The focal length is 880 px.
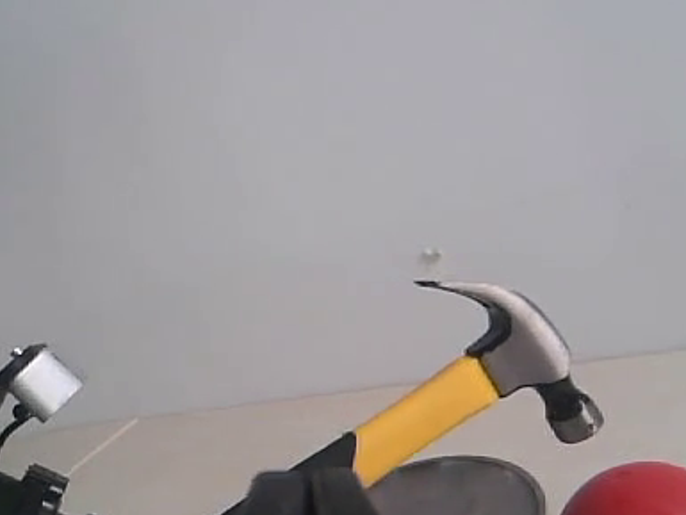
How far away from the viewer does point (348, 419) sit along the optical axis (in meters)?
0.88

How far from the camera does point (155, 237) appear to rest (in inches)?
39.43

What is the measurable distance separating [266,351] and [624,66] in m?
0.50

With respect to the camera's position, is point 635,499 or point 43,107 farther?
point 43,107

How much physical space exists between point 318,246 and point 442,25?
0.27 meters

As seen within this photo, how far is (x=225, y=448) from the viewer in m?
0.94

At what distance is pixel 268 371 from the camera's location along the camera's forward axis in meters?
1.00

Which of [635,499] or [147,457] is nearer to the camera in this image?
[635,499]

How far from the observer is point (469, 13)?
2.341 ft

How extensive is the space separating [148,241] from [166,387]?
0.21 metres

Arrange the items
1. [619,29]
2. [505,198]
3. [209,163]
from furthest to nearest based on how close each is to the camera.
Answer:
[209,163] > [505,198] > [619,29]

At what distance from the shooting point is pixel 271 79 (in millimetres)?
836

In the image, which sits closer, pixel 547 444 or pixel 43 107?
pixel 547 444

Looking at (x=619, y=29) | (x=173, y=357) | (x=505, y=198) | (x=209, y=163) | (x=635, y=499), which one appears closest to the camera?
(x=635, y=499)

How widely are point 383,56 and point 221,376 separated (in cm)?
45.8

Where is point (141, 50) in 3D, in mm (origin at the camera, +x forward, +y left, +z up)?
(901, 207, 212)

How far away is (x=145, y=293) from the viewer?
1.05 meters

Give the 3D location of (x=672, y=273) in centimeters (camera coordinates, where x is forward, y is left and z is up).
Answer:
(71.5, -26.1, -1.3)

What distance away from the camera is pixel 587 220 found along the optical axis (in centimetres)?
73.5

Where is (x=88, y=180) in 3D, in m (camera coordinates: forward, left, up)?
(1.013, 0.297, 0.089)

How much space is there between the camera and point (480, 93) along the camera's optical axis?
0.74 meters

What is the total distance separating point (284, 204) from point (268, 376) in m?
0.23

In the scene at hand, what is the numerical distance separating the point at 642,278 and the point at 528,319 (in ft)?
1.11
